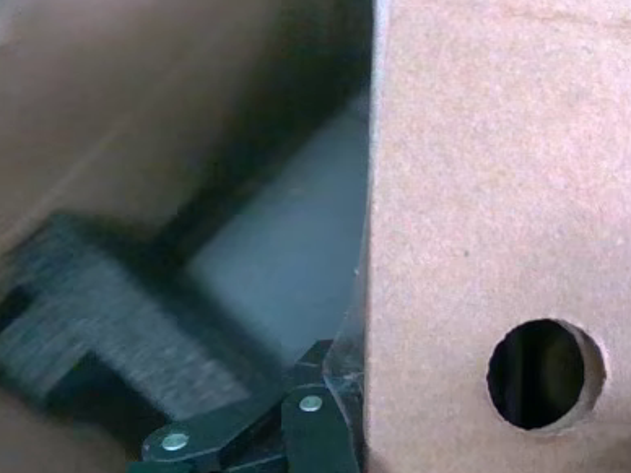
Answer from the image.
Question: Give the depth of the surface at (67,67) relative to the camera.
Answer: 33.3 cm

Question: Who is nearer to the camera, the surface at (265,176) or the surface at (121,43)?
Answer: The surface at (121,43)

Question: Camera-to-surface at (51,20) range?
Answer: 31.0 cm

